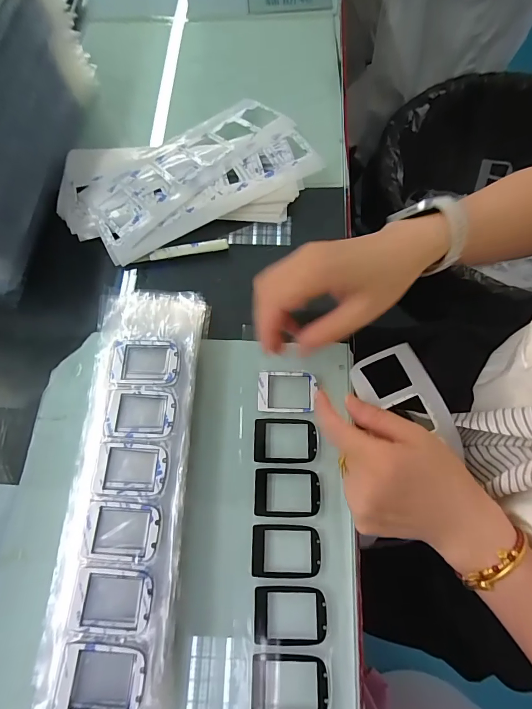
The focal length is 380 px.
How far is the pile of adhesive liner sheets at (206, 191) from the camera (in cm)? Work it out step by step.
Edges: (60, 218), (293, 122)
Physical span ≈ 26.6 cm
Span in the image = sqrt((293 - 60)^2 + (218 - 122)^2) = 252 px
Depth = focal length * physical span / span in the image = 380 * 26.6 / 252 = 40.1 cm
